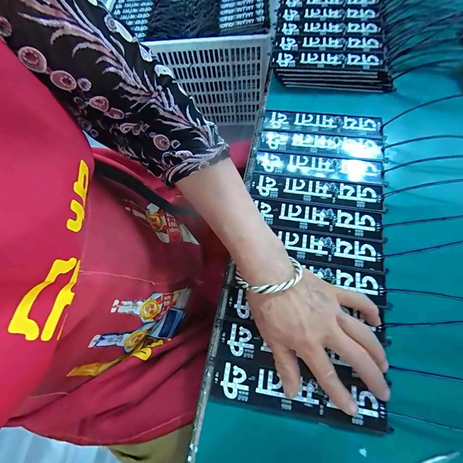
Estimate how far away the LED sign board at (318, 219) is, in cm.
30.5
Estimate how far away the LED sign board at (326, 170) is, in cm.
33.6
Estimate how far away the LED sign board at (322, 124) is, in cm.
35.6
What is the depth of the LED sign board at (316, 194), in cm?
31.9
